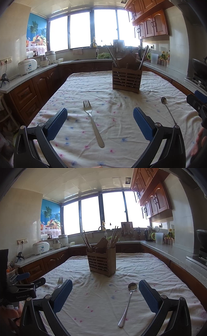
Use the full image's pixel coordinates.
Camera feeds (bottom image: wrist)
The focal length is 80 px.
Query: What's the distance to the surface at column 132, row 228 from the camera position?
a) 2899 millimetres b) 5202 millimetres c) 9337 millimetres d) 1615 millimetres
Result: d
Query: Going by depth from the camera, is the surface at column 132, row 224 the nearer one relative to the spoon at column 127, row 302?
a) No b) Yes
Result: a
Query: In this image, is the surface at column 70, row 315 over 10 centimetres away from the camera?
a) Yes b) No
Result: a
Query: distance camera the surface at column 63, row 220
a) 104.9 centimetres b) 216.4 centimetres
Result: b
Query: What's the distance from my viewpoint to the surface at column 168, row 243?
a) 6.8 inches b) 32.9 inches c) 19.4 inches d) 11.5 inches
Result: b
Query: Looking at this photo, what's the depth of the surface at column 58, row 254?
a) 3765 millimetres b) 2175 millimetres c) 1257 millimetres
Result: c
